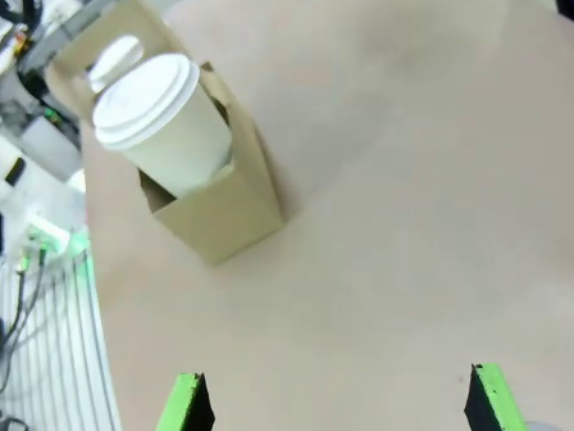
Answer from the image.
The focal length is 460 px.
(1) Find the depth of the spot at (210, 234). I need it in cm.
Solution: 41.0 centimeters
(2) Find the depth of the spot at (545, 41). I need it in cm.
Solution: 40.4 centimeters
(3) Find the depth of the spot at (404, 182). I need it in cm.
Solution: 39.1 centimeters
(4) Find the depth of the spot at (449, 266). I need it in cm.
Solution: 33.1 centimeters
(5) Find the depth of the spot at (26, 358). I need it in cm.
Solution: 73.1 centimeters
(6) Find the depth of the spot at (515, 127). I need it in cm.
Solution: 36.7 centimeters
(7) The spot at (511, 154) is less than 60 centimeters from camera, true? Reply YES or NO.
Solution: YES
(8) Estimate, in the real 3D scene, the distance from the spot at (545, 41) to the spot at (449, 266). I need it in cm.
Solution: 27.0 centimeters
